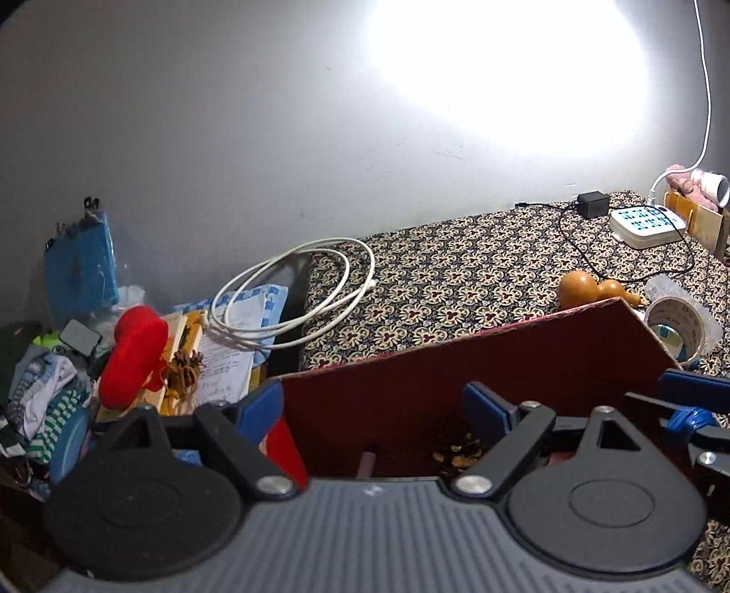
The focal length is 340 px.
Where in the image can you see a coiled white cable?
(292,292)

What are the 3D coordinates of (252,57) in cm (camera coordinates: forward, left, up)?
(41.4, 19.9, 39.7)

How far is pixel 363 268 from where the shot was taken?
21.81 inches

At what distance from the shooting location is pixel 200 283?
25.60 inches

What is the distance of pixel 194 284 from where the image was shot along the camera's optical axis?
650 mm

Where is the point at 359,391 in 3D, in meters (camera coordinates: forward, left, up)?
(0.252, 0.012, -0.066)

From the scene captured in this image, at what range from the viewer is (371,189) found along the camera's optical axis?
23.18 inches

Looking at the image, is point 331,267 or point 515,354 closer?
point 515,354

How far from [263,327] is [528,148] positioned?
0.574 m

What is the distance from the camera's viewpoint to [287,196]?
1.887ft

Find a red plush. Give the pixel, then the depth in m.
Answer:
[132, 349], 0.381 m

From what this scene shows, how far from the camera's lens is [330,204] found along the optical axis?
0.597 metres

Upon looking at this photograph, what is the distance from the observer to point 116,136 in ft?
1.424

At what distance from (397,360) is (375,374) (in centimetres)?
2.0

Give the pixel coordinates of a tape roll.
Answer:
[675, 326]

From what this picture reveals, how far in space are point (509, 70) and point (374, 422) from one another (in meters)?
0.602

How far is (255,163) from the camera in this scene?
52.8 centimetres

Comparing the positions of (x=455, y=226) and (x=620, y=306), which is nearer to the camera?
(x=620, y=306)

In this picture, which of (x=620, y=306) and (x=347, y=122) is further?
(x=347, y=122)

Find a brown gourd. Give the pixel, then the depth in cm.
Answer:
(593, 290), 35.7 cm

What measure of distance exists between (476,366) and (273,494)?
0.706 ft

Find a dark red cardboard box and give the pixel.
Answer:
(456, 383)
